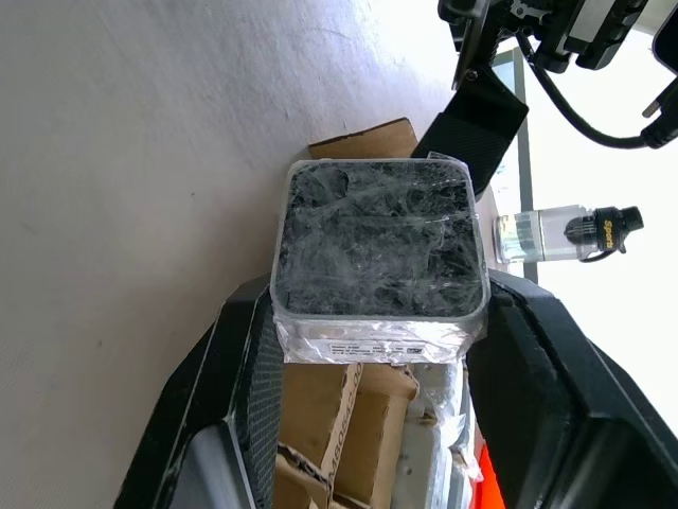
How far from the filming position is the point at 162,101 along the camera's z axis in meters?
0.125

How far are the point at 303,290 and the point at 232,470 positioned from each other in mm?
35

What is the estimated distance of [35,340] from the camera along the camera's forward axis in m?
0.088

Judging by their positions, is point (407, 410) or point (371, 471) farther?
point (407, 410)

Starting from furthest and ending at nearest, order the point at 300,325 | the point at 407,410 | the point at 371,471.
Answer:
the point at 407,410 → the point at 371,471 → the point at 300,325

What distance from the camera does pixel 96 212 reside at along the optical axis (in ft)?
0.341

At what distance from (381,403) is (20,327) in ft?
0.387

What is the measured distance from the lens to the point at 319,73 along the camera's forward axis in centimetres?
21.1

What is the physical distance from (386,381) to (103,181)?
4.48 inches

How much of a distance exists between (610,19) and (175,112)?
0.137 meters

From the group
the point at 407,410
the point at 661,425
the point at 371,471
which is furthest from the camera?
the point at 407,410

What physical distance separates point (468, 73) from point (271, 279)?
0.115 meters

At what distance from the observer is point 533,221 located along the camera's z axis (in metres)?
0.572

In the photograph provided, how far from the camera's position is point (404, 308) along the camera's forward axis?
0.080 meters

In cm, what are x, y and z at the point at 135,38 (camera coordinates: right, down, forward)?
(-5.6, -6.1, 11.8)

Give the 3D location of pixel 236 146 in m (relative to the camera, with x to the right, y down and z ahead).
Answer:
(-0.035, -0.039, 0.153)

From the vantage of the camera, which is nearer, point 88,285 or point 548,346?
point 548,346

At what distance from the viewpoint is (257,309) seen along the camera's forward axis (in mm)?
79

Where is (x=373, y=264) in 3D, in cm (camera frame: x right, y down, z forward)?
(0.8, 0.2, 8.6)

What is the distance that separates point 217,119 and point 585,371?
5.18 inches

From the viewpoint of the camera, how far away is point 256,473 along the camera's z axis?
0.065m

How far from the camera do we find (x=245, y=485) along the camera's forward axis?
6.3 cm

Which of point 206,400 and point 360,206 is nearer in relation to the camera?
point 206,400
